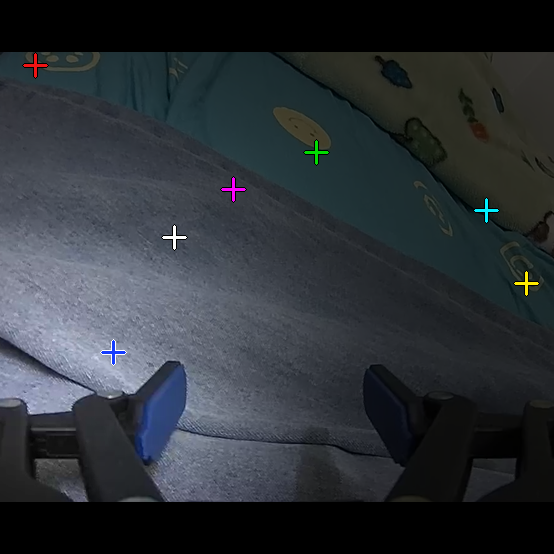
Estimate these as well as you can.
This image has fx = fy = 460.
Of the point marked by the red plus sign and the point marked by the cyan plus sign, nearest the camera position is the point marked by the red plus sign.
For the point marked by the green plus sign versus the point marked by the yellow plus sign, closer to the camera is the point marked by the green plus sign.
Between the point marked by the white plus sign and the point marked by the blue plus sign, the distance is 0.097 m.
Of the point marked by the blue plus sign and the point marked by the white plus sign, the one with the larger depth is the point marked by the white plus sign.
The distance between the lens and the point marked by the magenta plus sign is 0.317 m.
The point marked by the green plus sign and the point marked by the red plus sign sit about 0.281 m from each other.
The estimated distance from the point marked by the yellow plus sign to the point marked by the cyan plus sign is 0.123 m.
